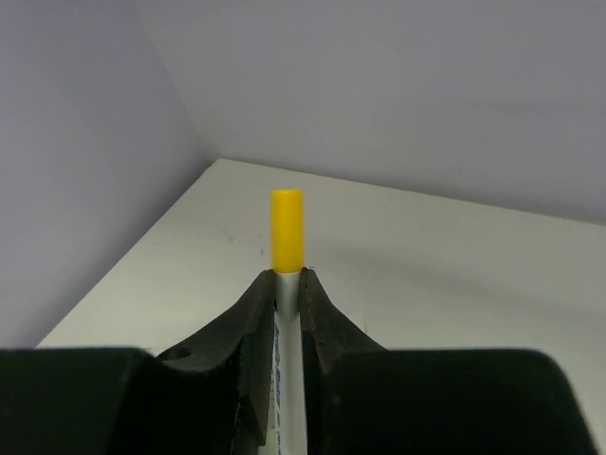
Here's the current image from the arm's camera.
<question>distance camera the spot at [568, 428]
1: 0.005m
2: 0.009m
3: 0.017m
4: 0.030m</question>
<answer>4</answer>
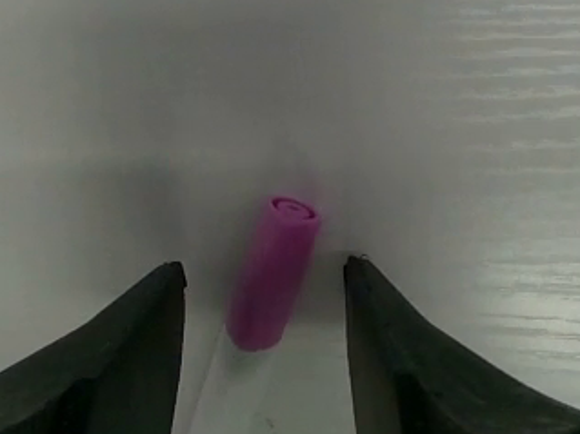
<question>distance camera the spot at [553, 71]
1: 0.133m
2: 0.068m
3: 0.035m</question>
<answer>1</answer>
